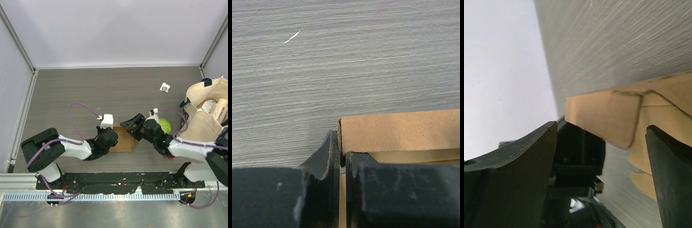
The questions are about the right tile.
Determine how far the end effector tips are from the paper box at (609, 115). Give it in cm. Roughly is fine.
Answer:
2 cm
